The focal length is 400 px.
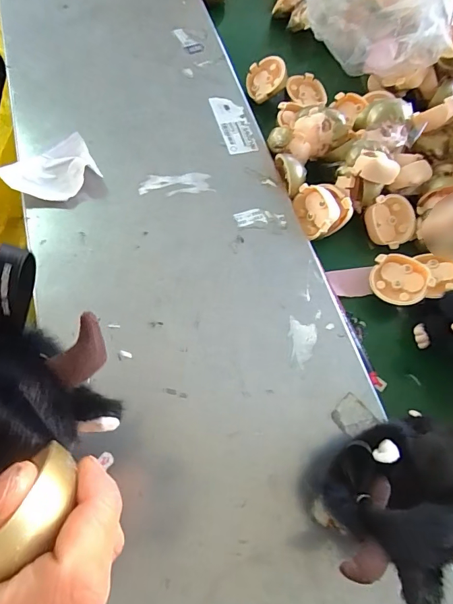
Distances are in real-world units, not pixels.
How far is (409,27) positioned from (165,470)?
48.3cm

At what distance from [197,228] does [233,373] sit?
132 mm

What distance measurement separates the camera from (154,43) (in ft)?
1.434

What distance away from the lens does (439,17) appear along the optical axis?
1.341ft

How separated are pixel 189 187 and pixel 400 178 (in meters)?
0.201

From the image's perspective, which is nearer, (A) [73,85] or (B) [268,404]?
(B) [268,404]

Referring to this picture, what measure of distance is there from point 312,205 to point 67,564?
336 mm

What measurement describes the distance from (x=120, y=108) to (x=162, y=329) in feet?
0.791

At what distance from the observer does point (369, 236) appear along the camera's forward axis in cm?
40.8

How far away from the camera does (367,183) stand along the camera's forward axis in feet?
1.279

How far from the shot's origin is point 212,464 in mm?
283

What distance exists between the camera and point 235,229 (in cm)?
36.0

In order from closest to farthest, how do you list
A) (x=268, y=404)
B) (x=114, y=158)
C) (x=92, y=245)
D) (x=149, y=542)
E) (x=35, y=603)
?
(x=35, y=603) → (x=149, y=542) → (x=268, y=404) → (x=92, y=245) → (x=114, y=158)

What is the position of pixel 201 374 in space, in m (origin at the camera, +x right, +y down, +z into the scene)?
(-0.020, 0.054, 0.305)

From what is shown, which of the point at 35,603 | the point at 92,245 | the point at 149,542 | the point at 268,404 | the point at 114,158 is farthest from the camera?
the point at 114,158

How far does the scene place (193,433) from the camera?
28.8 cm

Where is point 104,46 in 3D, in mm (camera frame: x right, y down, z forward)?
(-136, -282, 425)

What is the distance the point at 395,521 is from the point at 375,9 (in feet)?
1.620

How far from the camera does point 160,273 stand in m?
0.333

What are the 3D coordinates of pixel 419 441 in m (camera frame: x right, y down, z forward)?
(0.126, 0.092, 0.276)

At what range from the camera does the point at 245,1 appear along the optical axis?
0.546 m

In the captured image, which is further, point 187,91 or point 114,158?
point 187,91

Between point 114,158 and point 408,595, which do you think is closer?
point 408,595
